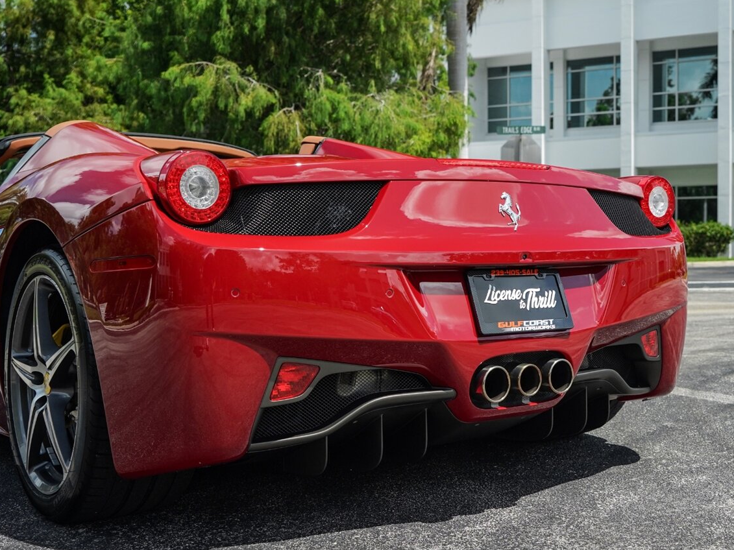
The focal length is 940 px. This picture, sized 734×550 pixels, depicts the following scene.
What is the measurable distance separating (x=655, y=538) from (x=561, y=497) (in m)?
0.46

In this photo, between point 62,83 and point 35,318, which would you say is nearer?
point 35,318

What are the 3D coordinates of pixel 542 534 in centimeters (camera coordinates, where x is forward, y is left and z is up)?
(272, -51, -75)

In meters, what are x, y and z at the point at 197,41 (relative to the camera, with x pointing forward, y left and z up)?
(14.83, 2.68, 3.70)

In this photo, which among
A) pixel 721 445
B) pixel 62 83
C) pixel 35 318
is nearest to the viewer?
pixel 35 318

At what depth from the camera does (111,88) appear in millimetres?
20228

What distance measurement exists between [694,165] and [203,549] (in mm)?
33886

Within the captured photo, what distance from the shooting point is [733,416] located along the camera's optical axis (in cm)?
434

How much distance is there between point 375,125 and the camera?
14611 millimetres

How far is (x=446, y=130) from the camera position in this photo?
16895 mm

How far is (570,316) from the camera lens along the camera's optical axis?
9.63 feet

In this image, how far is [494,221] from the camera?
2862mm

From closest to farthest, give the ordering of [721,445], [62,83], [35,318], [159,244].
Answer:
1. [159,244]
2. [35,318]
3. [721,445]
4. [62,83]

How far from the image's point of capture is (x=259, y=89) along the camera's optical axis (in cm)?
1448

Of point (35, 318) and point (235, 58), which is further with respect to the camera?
point (235, 58)

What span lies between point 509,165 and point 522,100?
34.8 metres

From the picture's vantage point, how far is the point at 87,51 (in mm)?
20727

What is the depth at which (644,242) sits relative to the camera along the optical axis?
10.7 feet

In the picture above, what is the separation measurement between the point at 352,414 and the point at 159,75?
539 inches

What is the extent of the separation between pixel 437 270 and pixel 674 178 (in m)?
34.1

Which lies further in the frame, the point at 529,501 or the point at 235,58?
the point at 235,58

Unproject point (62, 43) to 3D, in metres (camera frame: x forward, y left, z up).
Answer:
(20.85, 6.77, 5.15)

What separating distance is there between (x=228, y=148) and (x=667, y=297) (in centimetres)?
212
